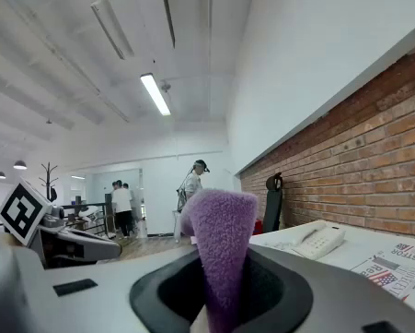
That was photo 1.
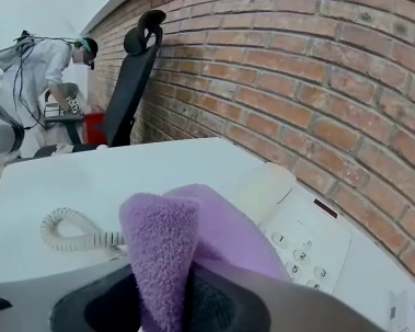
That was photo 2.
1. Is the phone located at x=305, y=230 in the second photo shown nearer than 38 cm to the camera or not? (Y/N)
Y
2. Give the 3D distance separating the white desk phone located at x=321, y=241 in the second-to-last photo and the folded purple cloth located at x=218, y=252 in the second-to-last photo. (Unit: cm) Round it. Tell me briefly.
It's about 61 cm.
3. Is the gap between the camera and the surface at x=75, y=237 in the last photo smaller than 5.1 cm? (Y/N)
N
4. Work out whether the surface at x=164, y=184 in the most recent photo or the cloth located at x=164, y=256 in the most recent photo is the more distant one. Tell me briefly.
the surface at x=164, y=184 in the most recent photo
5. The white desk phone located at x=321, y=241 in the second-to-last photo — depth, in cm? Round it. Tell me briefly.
Around 40 cm.
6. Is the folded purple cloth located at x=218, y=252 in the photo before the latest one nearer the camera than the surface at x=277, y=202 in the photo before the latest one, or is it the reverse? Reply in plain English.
Looks like the folded purple cloth located at x=218, y=252 in the photo before the latest one.
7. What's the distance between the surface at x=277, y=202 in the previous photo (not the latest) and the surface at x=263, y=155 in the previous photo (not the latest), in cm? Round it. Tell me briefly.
76 cm or so.
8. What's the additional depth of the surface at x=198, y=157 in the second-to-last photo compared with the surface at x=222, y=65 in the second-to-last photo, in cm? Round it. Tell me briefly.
Something like 158 cm.
